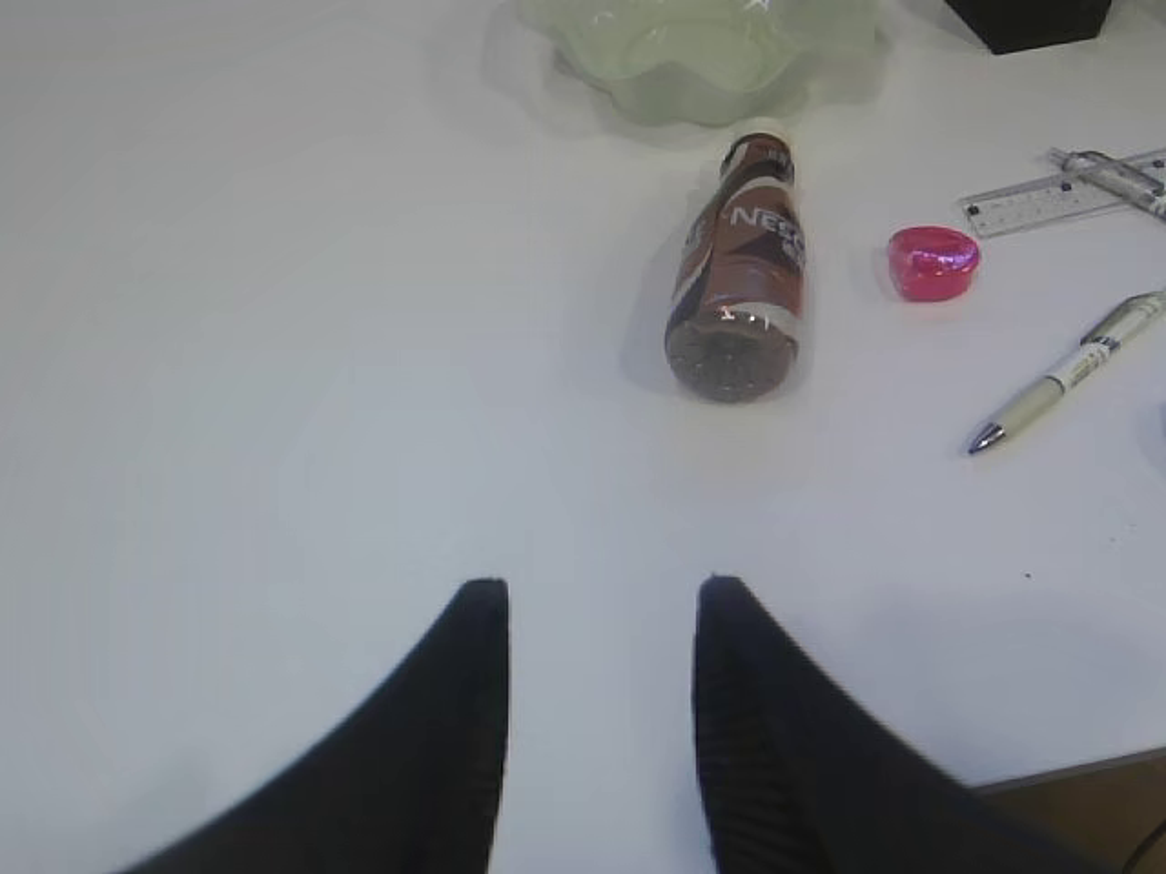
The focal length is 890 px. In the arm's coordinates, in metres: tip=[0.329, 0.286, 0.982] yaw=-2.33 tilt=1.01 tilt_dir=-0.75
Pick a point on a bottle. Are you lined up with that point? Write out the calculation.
Bottle: at (731, 337)
Spot straight below the gripper: below the image
Offset right in the image ~ 0.056 m
Offset up in the image ~ 0.204 m
Image right, in the arm's axes = (cos(yaw), sin(yaw)) = (cos(-2.33), sin(-2.33)) = (-0.688, -0.725)
Image up, in the arm's axes = (-sin(yaw), cos(yaw)) = (0.725, -0.688)
Move = offset right * image right + offset up * image up = 0.056 * (-0.688, -0.725) + 0.204 * (0.725, -0.688) = (0.109, -0.181) m
Target = tip + move = (0.329, 0.286) + (0.109, -0.181) = (0.438, 0.105) m
Distance to move = sqrt(0.109**2 + (-0.181)**2) = 0.211 m
Lined up (within 0.02 m)? 0.211 >= 0.02, so no
